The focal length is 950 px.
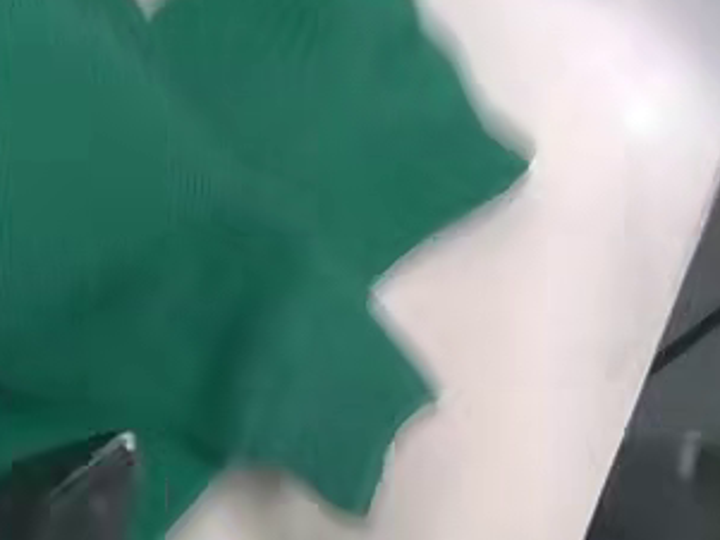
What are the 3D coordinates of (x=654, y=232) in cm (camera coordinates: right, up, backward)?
(7.8, 1.0, -24.8)

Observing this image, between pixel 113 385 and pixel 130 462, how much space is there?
0.03 m

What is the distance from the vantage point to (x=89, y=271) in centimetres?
12.6

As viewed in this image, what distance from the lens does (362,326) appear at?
0.17 metres

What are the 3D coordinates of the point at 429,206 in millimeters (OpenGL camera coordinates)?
(16, 14, -207)

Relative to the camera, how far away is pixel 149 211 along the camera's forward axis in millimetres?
133

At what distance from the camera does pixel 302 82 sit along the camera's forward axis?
0.20m

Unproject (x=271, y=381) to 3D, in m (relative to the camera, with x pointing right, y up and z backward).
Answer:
(-0.014, -0.018, -0.154)

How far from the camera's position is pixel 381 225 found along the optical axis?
19.9 cm

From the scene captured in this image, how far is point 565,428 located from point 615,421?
15mm

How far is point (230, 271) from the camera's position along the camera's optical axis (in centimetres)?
15.4

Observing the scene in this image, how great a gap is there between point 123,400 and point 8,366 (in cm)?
1.7

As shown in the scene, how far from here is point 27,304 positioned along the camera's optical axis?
4.69 inches

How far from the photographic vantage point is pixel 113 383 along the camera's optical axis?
0.412 ft

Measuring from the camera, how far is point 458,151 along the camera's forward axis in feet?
0.71
